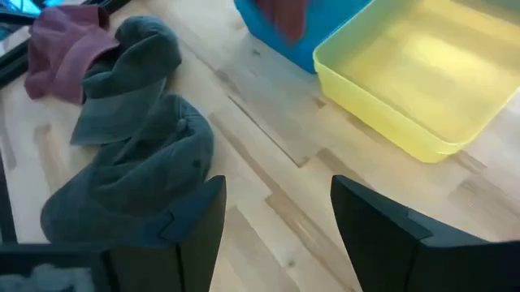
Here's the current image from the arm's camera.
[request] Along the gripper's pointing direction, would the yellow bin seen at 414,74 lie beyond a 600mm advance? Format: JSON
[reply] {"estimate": false}
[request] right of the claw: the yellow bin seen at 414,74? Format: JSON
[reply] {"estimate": true}
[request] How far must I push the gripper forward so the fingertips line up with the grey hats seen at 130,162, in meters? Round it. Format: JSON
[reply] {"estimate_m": 0.21}
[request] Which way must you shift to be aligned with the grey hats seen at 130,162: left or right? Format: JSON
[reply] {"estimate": "left"}
